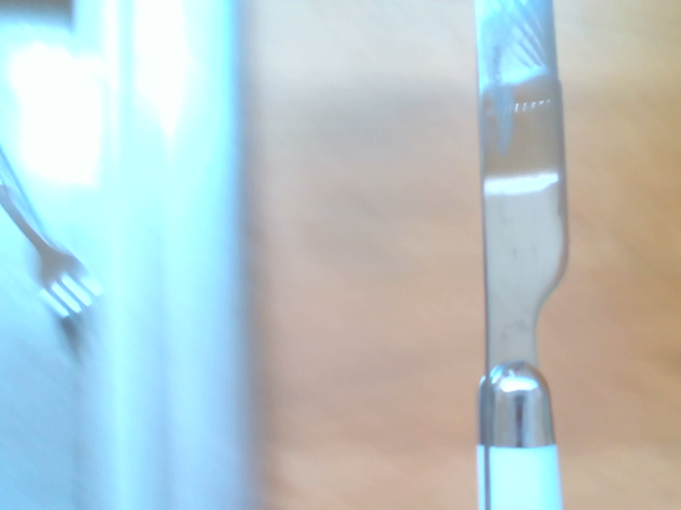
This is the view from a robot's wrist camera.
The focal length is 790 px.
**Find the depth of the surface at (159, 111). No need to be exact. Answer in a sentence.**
The depth is 22 centimetres.

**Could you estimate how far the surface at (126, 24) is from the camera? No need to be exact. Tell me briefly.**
Somewhere near 22 centimetres.

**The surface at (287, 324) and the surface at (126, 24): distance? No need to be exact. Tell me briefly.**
roughly 10 centimetres

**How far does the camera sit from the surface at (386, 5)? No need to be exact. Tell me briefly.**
Depth: 22 centimetres.

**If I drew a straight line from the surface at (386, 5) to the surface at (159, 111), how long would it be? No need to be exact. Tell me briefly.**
7 centimetres

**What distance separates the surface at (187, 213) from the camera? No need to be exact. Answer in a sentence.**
It's about 22 centimetres away.

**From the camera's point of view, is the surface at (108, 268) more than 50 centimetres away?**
no

